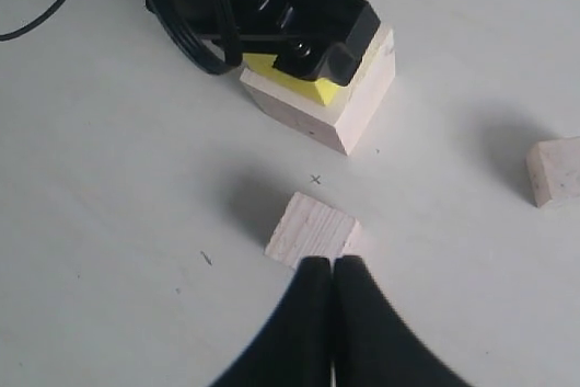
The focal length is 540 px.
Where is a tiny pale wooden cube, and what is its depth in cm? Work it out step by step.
Pixel: (566, 167)
Edge pixels: (560, 139), (574, 199)
Apparent size = sqrt((574 - 560)^2 + (199 - 139)^2) = 62 px
Physical size: about 4.1 cm
Distance = focal length * physical size / apparent size = 540 * 4.1 / 62 = 35.7 cm
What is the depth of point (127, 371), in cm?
41.4
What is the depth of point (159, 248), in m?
0.437
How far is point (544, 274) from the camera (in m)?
0.384
